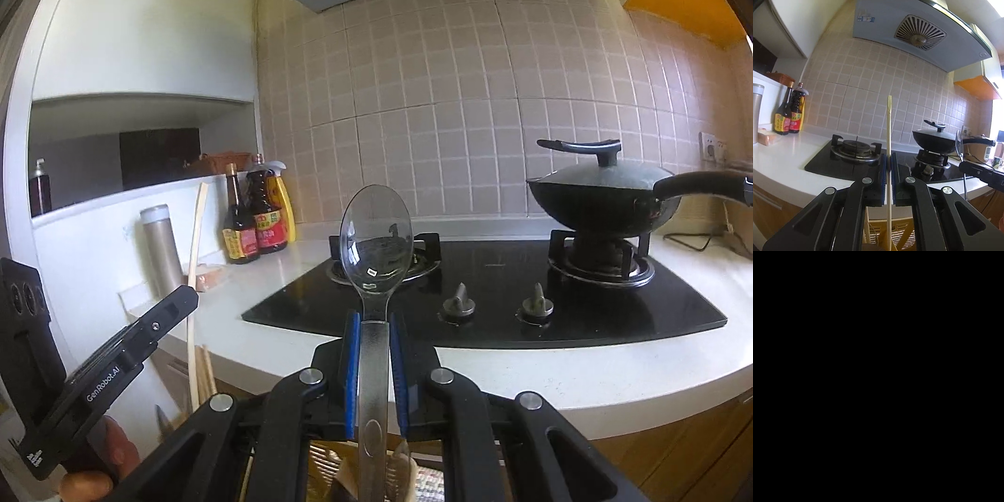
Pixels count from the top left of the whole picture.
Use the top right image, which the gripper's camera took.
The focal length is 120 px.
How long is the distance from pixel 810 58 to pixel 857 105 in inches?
20.93

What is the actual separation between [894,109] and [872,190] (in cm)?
78.5

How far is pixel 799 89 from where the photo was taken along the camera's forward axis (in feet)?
1.84

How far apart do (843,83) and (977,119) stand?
1.42m

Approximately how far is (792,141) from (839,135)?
1.151 feet

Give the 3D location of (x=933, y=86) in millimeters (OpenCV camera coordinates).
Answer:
(461, -338, 885)

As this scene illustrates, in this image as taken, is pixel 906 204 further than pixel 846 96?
No

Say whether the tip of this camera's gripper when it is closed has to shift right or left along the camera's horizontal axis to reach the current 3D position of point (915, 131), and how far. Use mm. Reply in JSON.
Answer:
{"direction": "right", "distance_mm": 182}

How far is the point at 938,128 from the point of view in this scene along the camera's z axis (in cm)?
61.1

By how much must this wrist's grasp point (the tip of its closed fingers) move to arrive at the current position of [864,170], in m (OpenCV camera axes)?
(-0.059, 0.106, 0.232)

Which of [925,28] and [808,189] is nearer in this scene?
[808,189]

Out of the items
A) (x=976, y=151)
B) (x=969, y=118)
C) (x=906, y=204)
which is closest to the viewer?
(x=906, y=204)

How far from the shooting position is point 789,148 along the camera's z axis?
0.35 meters

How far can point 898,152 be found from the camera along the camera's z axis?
2.320ft

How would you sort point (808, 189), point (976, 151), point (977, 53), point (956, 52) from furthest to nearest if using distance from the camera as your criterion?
point (976, 151) > point (956, 52) > point (977, 53) > point (808, 189)

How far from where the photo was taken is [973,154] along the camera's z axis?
778mm

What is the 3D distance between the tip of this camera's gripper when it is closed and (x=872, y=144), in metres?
0.42

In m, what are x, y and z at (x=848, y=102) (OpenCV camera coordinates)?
(-0.201, -0.155, 0.768)

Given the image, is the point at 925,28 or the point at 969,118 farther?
the point at 969,118

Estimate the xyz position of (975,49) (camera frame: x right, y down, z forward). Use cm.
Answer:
(62.4, -51.6, 46.4)

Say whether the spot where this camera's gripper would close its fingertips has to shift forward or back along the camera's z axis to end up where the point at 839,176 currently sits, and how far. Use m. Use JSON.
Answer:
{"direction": "forward", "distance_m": 0.155}

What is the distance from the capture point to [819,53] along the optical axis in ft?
2.27

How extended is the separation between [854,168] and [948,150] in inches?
17.55

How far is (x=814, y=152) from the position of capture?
0.40 meters

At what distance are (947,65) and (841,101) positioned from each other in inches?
36.06

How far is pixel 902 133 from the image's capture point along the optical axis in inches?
33.66

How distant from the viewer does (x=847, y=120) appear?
774mm
